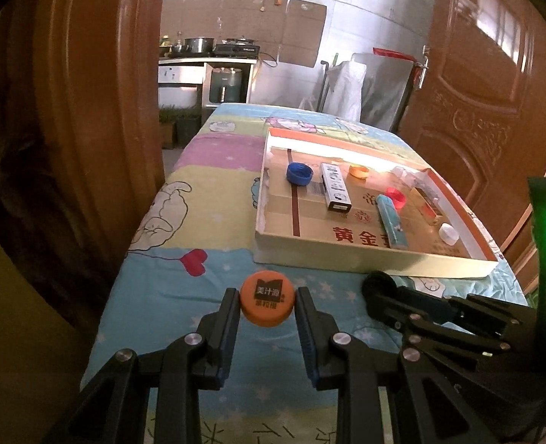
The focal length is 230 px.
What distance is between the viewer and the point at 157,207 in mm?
205

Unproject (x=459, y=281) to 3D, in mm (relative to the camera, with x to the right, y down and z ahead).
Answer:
(209, 63, 192)

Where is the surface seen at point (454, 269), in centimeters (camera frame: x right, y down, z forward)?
(19.0, 4.6, 18.5)

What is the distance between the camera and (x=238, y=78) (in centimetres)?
146.1

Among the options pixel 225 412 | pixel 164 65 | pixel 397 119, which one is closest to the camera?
pixel 225 412

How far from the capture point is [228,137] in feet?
1.19

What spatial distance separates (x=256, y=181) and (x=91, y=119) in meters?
0.19

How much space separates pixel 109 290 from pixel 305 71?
2.17m

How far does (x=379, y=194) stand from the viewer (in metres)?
0.28

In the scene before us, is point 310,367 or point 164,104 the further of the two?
point 164,104

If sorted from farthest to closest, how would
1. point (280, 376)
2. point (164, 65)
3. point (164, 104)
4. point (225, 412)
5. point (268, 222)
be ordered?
point (164, 104) → point (164, 65) → point (268, 222) → point (280, 376) → point (225, 412)

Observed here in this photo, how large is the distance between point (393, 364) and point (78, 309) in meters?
0.18

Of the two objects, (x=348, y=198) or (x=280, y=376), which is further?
(x=348, y=198)

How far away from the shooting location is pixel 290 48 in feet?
5.28

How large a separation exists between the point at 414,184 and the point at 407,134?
903 millimetres

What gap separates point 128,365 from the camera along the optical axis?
2.20 inches

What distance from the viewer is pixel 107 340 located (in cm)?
10.8

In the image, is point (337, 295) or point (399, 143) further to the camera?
point (399, 143)

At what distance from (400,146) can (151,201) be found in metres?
0.59

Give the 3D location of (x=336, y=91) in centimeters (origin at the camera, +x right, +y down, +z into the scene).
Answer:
(41.1, -85.1, 130.1)

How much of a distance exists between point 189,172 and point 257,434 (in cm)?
26.1

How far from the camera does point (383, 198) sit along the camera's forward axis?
25.6 cm

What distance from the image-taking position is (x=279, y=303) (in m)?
0.11
